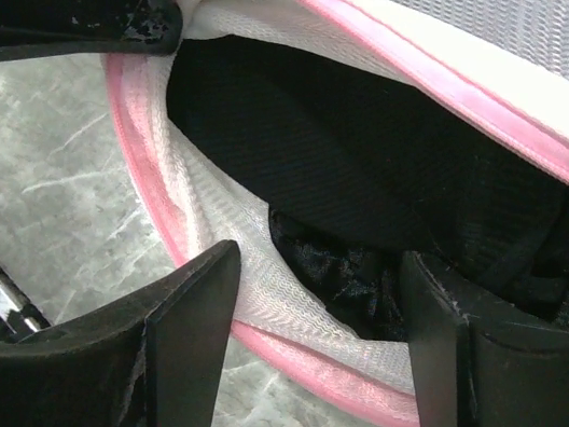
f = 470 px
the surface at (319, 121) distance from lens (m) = 0.136
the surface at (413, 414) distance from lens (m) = 0.134
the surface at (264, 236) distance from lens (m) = 0.152
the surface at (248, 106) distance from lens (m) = 0.145
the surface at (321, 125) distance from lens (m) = 0.136
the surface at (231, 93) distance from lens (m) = 0.147
